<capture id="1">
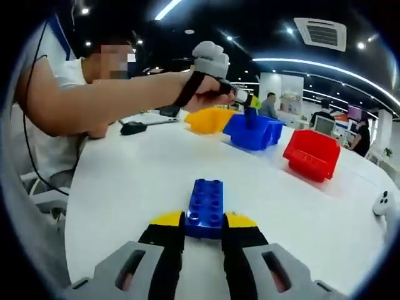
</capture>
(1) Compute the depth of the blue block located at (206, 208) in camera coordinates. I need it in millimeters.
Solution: 108 mm.
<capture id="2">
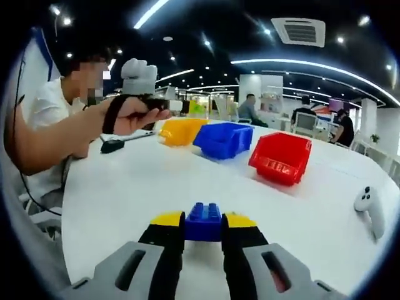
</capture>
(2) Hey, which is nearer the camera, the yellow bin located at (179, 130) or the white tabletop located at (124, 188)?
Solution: The white tabletop.
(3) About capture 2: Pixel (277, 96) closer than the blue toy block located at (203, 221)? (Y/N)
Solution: N.
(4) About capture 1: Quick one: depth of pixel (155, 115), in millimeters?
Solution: 716 mm.
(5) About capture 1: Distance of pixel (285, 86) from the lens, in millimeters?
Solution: 3086 mm.
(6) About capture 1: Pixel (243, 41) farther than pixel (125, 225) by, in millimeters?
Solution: 2277 mm.
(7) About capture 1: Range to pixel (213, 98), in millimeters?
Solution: 234 mm.
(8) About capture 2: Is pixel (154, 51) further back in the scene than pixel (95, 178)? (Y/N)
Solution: Y.
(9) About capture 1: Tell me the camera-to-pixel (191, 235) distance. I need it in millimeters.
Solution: 94 mm.
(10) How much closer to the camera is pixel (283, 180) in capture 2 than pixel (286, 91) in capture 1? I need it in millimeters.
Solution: 2842 mm.
